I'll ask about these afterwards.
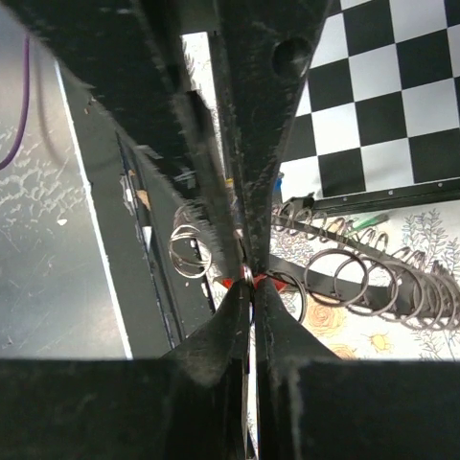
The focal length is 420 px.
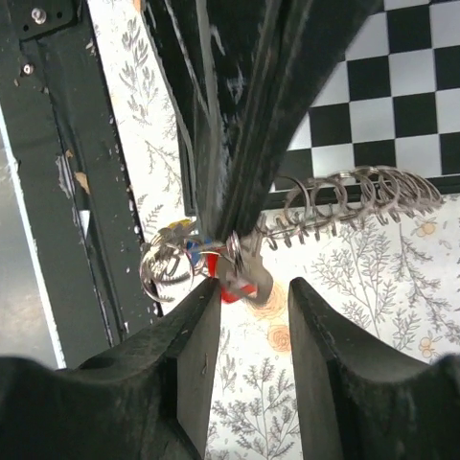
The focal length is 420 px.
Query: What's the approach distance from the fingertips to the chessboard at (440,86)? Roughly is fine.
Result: ~9 in.
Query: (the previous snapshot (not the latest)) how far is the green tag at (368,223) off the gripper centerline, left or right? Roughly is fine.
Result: 4 in to the right.
